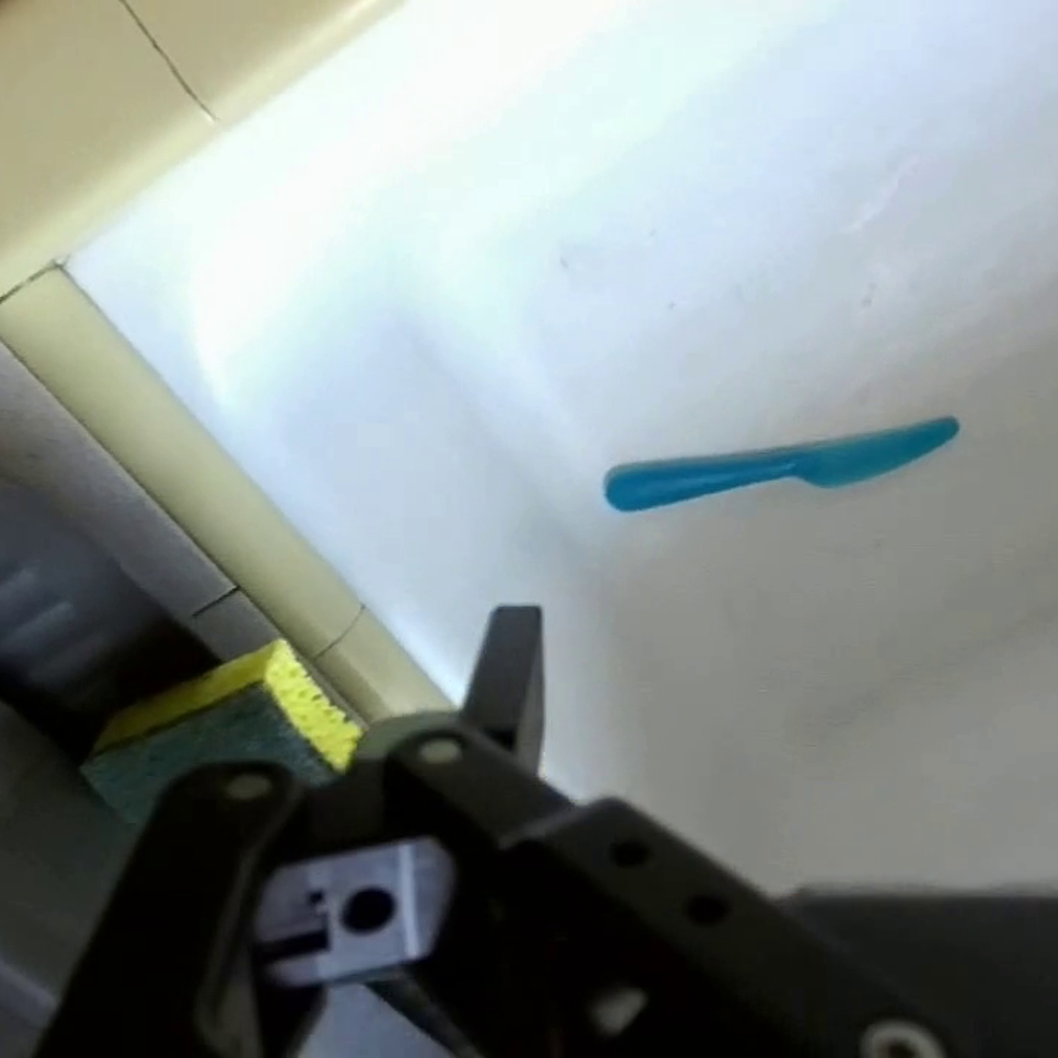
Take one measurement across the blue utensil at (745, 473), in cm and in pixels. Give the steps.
True span: about 16.5 cm
Edges: (606, 494), (943, 444)
Apparent span = sqrt((943 - 606)^2 + (494 - 444)^2) = 341 px
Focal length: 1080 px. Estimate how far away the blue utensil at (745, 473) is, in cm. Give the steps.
Depth = focal length * true span / apparent span = 1080 * 16.5 / 341 = 52.3 cm
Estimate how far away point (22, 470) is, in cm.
32.3
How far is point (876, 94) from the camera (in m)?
0.444
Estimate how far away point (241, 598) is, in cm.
34.3
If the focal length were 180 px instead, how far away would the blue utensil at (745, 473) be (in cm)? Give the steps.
Depth = focal length * true span / apparent span = 180 * 16.5 / 341 = 8.7 cm
